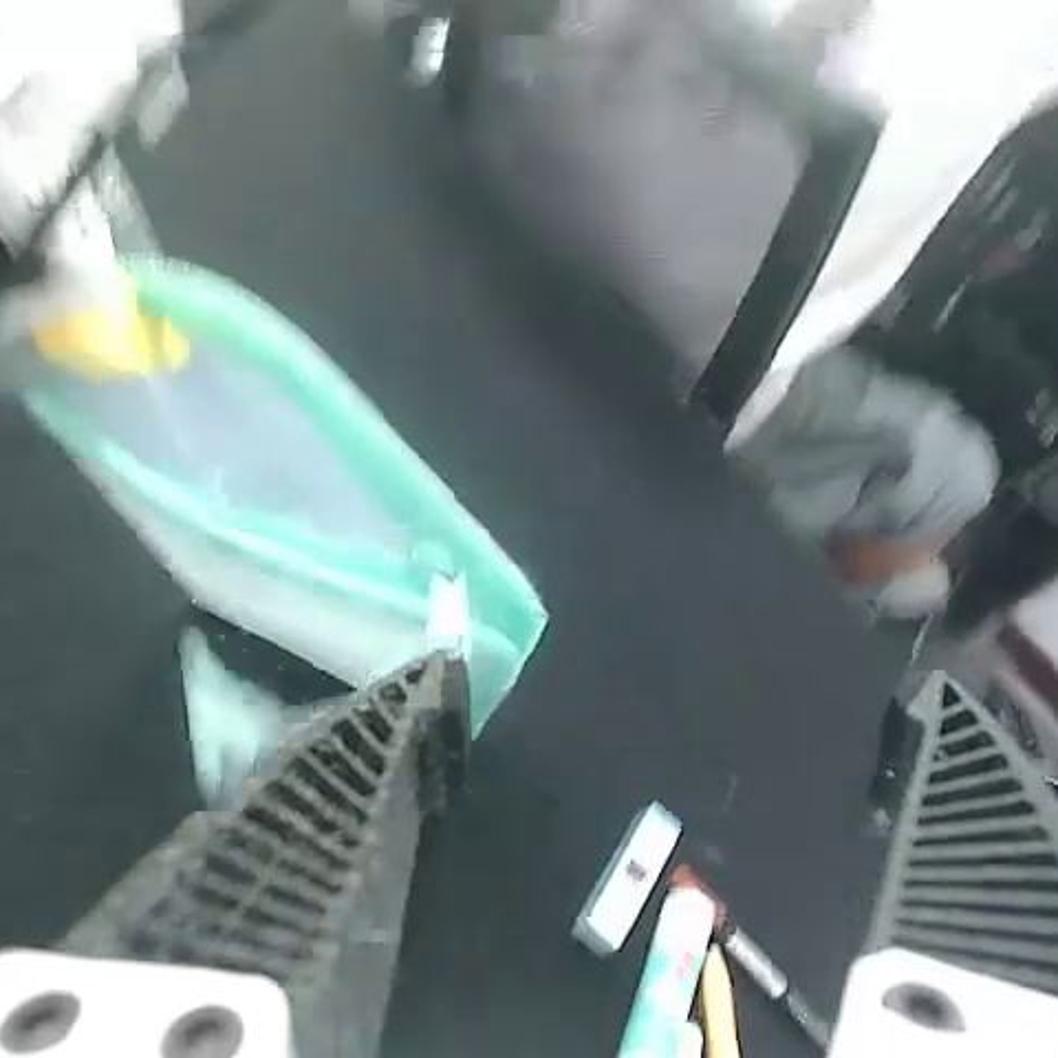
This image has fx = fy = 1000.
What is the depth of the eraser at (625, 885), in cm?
41.0
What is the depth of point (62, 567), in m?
0.37
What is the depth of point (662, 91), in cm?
61.4
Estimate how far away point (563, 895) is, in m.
0.38
